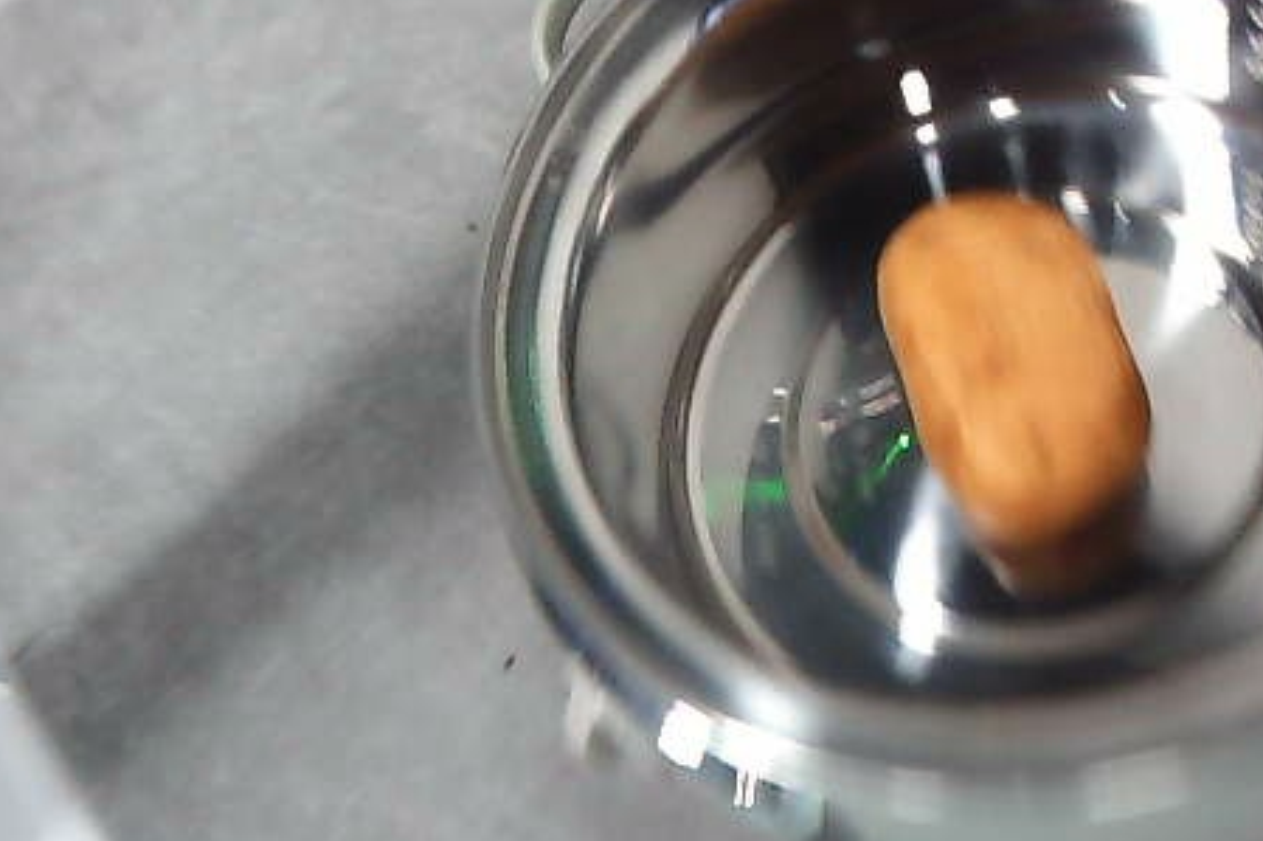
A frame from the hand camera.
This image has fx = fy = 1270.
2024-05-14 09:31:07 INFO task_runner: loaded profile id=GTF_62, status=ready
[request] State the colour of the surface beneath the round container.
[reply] Grey
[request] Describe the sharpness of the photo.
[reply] Rather blurry
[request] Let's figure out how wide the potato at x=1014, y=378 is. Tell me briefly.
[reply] About 5.1 cm, judging by the image.
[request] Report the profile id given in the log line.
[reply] GTF_62
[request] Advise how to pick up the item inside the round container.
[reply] Reach in from above and grip it gently across its narrower sides, keeping clear of the container's rim.
